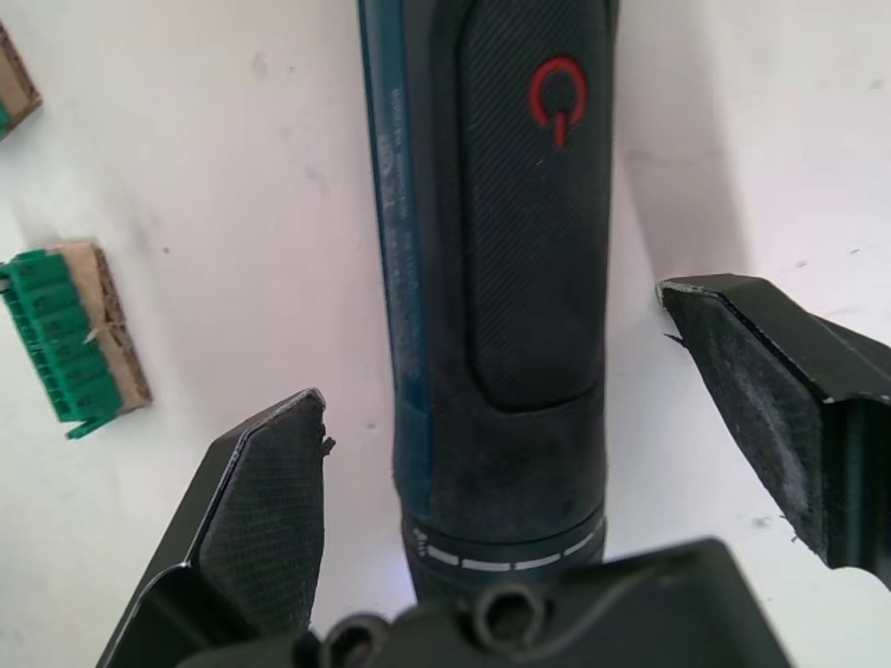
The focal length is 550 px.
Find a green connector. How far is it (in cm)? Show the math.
Position in the image: (42, 298)
Endpoints: (22, 253), (99, 426)
Apparent size = √((99 - 22)² + (426 - 253)²) = 189 px
True size ≈ 4.6 cm
Depth = focal length · true size / apparent size = 550 · 4.6 / 189 = 13.4 cm
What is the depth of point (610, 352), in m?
0.105
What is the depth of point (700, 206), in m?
0.098
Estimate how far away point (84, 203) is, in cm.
12.9
